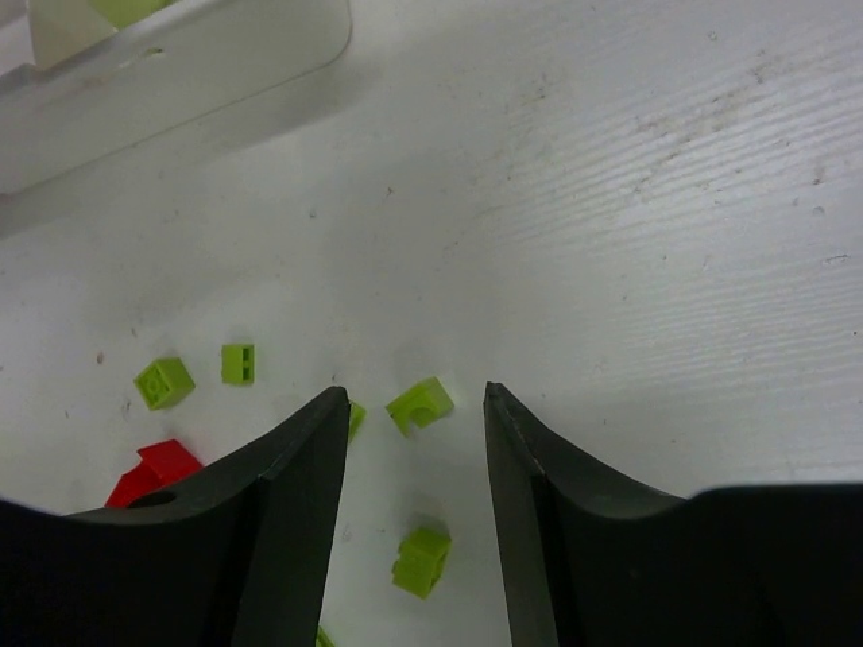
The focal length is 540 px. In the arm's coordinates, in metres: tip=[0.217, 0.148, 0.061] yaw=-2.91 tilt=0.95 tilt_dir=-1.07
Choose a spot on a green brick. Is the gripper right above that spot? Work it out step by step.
Green brick: at (424, 403)
Spot straight below the gripper: (461, 384)
Gap right in the image ≈ -0.010 m
Gap up in the image ≈ -0.006 m
Image right, in the arm's axes = (cos(yaw), sin(yaw)) = (cos(-2.91), sin(-2.91)) = (-0.973, -0.230)
Image up, in the arm's axes = (-sin(yaw), cos(yaw)) = (0.230, -0.973)
Move = gap right × image right + gap up × image up = -0.010 × (-0.973, -0.230) + (-0.006) × (0.230, -0.973) = (0.008, 0.008) m
New position = tip + move = (0.217, 0.148) + (0.008, 0.008) = (0.225, 0.156) m
Length of the move = √(0.008² + 0.008²) = 0.011 m
Lined up (within 0.02 m)? 0.011 < 0.02, so yes
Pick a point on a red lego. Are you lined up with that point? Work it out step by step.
Red lego: at (166, 464)
Spot straight below the gripper: (461, 384)
Gap right in the image ≈ -0.121 m
Gap up in the image ≈ -0.032 m
Image right, in the arm's axes = (cos(yaw), sin(yaw)) = (cos(-2.91), sin(-2.91)) = (-0.973, -0.230)
Image up, in the arm's axes = (-sin(yaw), cos(yaw)) = (0.230, -0.973)
Move = gap right × image right + gap up × image up = -0.121 × (-0.973, -0.230) + (-0.032) × (0.230, -0.973) = (0.110, 0.059) m
New position = tip + move = (0.217, 0.148) + (0.110, 0.059) = (0.327, 0.207) m
Length of the move = √(0.110² + 0.059²) = 0.125 m
Lined up (within 0.02 m)? 0.125 ≥ 0.02, so no
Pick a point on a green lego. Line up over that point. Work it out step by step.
Green lego: at (163, 383)
Spot straight below the gripper: (461, 384)
Gap right in the image ≈ -0.125 m
Gap up in the image ≈ 0.000 m
Image right, in the arm's axes = (cos(yaw), sin(yaw)) = (cos(-2.91), sin(-2.91)) = (-0.973, -0.230)
Image up, in the arm's axes = (-sin(yaw), cos(yaw)) = (0.230, -0.973)
Move = gap right × image right + gap up × image up = -0.125 × (-0.973, -0.230) + 0.000 × (0.230, -0.973) = (0.122, 0.029) m
New position = tip + move = (0.217, 0.148) + (0.122, 0.029) = (0.339, 0.177) m
Length of the move = √(0.122² + 0.029²) = 0.125 m
Lined up to begin with (within 0.02 m)? 0.125 ≥ 0.02, so no
